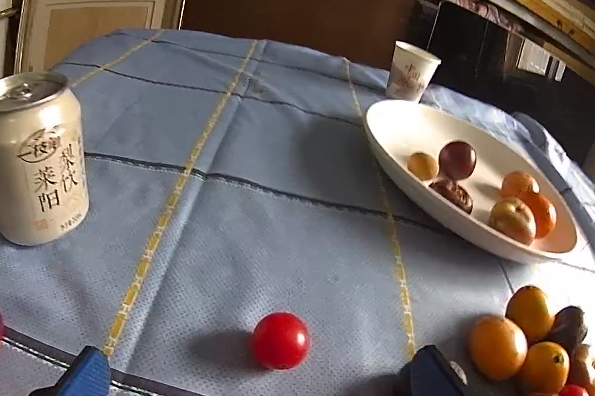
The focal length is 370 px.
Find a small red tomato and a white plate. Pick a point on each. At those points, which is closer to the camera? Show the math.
Small red tomato: at (280, 338), depth: about 16.4 cm
White plate: at (401, 128), depth: about 37.5 cm
Depths: 16.4 < 37.5
Closer to the camera: small red tomato
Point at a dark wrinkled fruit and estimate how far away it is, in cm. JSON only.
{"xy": [447, 188], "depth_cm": 27.1}
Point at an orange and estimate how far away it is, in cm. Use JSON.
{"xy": [498, 344], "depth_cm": 17.6}
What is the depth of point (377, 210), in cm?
28.1
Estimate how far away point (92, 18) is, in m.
1.036
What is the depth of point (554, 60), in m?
0.984
